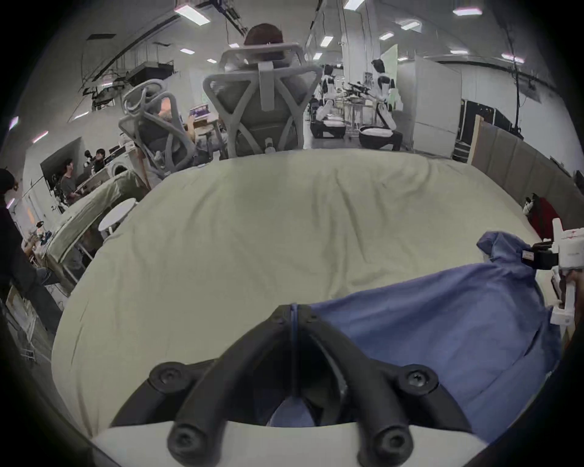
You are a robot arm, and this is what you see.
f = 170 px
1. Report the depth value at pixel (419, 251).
Approx. 27.5 cm.
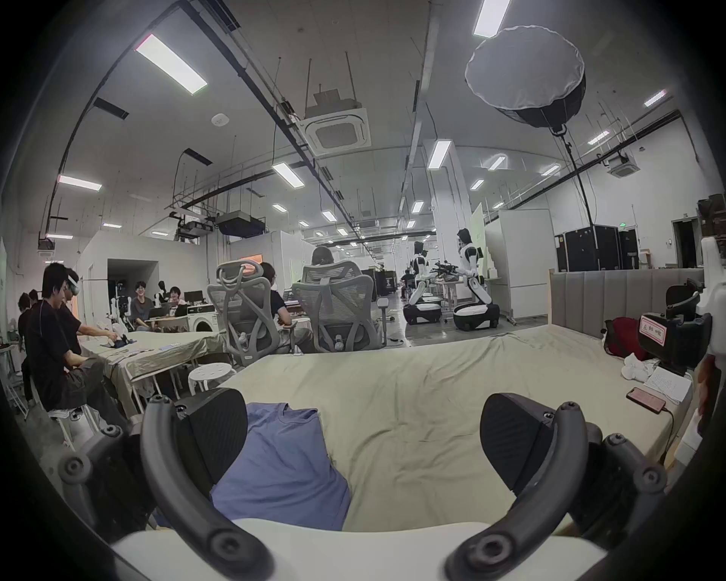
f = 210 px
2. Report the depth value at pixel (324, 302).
Approx. 123.2 cm.
